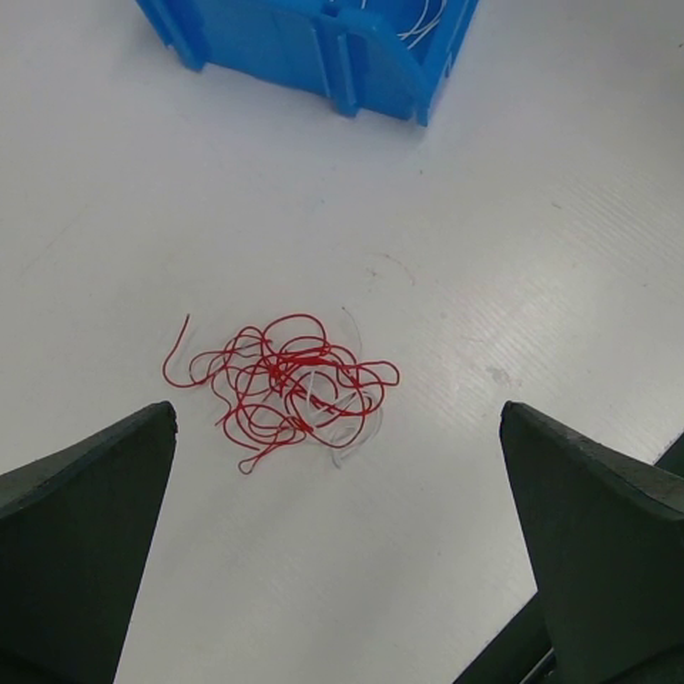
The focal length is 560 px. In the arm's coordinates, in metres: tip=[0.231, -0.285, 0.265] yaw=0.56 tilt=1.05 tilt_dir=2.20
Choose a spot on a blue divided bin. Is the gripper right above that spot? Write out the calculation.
Blue divided bin: at (354, 53)
Spot straight below the gripper: (384, 431)
Gap right in the picture ≈ -0.011 m
Gap up in the picture ≈ 0.233 m
Picture right, in the arm's axes = (cos(yaw), sin(yaw)) = (cos(0.56), sin(0.56)) = (0.847, 0.531)
Picture up, in the arm's axes = (-sin(yaw), cos(yaw)) = (-0.531, 0.847)
Move = gap right · picture right + gap up · picture up = -0.011 · (0.847, 0.531) + 0.233 · (-0.531, 0.847) = (-0.133, 0.192) m
New position = tip + move = (0.231, -0.285) + (-0.133, 0.192) = (0.098, -0.093) m
Distance to move = √((-0.133)² + 0.192²) = 0.234 m
Lined up (within 0.02 m)? 0.234 ≥ 0.02, so no
